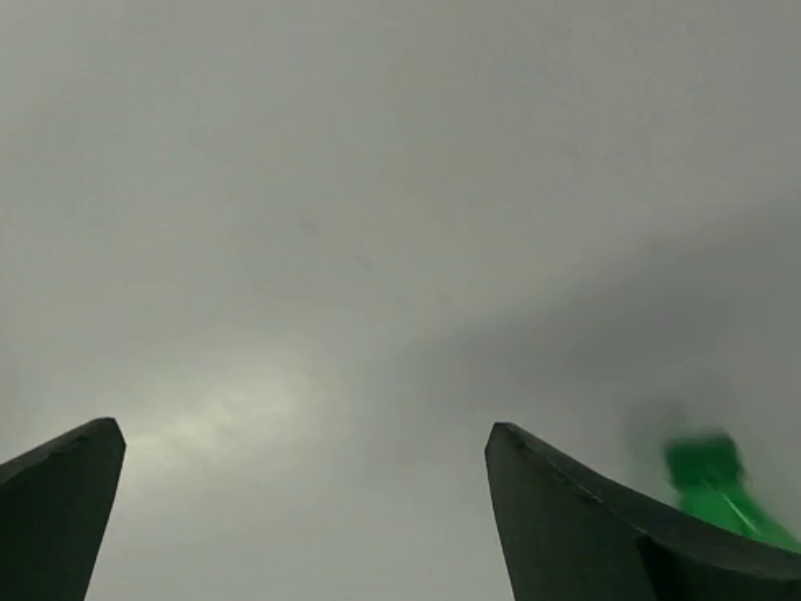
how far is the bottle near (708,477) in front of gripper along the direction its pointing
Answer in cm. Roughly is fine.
7 cm

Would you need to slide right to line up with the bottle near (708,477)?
yes

